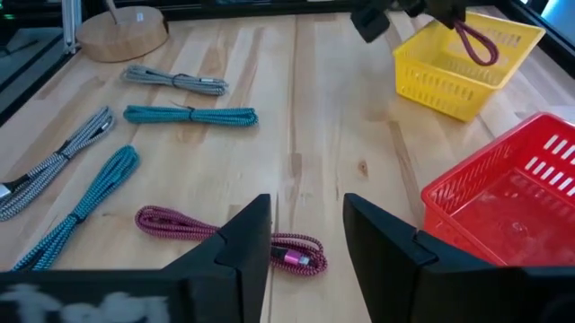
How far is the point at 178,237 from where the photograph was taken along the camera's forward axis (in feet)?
0.798

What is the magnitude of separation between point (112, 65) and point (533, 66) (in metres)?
0.598

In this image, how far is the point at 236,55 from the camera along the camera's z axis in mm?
448

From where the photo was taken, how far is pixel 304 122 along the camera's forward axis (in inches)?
13.26

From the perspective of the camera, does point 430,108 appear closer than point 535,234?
No

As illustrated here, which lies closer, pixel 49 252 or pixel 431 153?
pixel 49 252

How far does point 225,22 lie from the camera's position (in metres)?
0.526

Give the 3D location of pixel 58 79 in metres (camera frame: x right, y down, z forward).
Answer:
(-0.340, -0.121, 0.434)

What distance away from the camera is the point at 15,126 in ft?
1.197

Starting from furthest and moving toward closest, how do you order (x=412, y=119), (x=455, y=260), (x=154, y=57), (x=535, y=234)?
(x=154, y=57) → (x=412, y=119) → (x=535, y=234) → (x=455, y=260)

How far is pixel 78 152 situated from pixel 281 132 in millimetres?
230

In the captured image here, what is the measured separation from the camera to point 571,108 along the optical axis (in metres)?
0.323

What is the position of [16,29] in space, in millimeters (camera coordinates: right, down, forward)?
(-527, -257, 569)

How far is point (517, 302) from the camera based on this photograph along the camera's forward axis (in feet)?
0.130

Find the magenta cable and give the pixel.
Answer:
[187,225]

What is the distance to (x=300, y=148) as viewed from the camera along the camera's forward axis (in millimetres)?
310

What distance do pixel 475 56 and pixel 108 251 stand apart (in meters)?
0.439

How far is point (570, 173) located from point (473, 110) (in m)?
0.099
